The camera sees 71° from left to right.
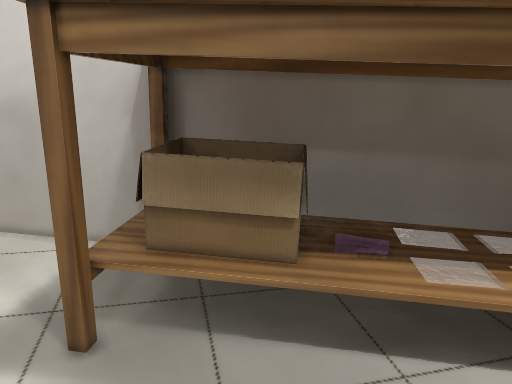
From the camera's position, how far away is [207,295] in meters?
1.077

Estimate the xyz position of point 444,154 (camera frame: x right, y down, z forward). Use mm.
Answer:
(600, -119, 1149)

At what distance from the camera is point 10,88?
129.1 centimetres

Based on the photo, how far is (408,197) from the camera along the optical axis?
1.201 meters

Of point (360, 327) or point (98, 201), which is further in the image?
point (98, 201)

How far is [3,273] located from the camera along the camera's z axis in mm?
1151

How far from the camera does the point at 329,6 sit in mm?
581

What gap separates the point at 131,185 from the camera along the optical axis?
1.328 meters

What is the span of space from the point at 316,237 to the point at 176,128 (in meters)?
0.612

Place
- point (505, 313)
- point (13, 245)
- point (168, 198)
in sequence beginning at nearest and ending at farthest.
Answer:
point (168, 198) < point (505, 313) < point (13, 245)

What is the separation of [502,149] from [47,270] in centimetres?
150.0

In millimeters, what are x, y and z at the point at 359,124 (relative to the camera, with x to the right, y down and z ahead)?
(333, -217, 1160)

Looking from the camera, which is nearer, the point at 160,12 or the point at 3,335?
the point at 160,12

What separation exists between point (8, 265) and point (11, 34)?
0.785 m

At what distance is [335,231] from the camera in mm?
1052

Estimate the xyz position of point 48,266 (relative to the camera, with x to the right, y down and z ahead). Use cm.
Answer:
(-69.3, 24.9, 120.6)

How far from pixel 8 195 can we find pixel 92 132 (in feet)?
1.508

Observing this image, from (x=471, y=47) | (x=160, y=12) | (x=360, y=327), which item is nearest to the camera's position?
(x=471, y=47)

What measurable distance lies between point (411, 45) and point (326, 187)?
686 millimetres

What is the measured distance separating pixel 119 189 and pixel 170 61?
1.672ft

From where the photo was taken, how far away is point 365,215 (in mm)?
1238

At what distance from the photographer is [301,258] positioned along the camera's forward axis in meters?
0.874

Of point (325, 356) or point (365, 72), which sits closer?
point (325, 356)
